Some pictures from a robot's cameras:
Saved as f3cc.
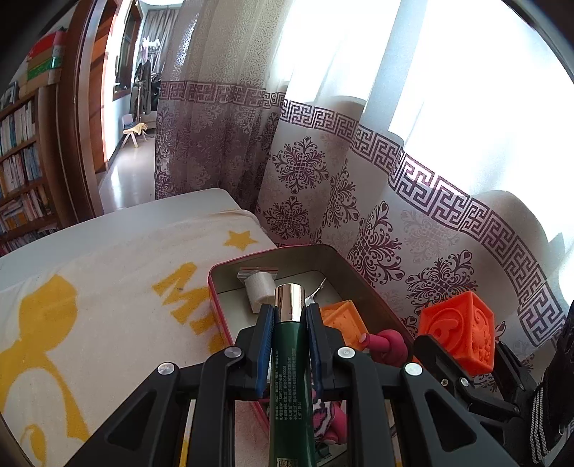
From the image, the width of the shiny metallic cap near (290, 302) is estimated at 1.6 cm.
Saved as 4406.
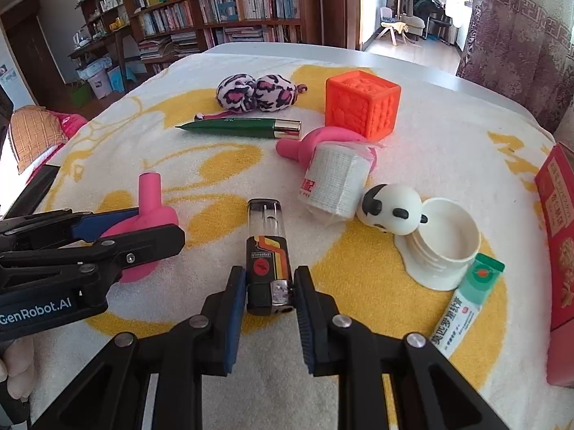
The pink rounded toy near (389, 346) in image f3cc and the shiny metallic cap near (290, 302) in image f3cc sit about 15.5 cm from each other.
